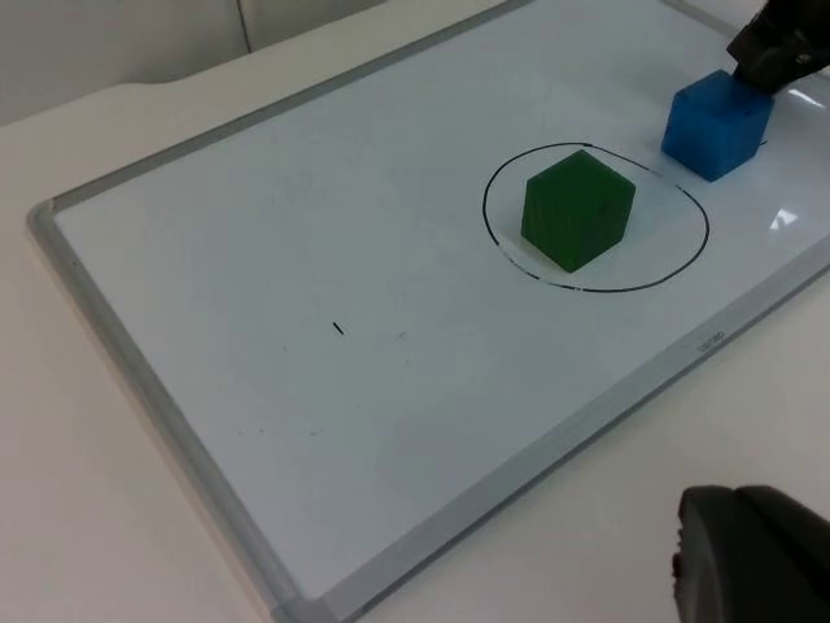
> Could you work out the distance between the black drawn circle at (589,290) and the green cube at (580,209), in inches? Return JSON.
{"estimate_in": 2.1}
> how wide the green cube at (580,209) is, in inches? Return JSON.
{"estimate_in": 2.9}
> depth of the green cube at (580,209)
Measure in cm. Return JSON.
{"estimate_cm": 49.7}
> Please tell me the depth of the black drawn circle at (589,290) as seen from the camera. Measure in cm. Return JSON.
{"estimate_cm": 51.7}
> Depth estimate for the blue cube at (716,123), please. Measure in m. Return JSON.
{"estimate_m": 0.556}
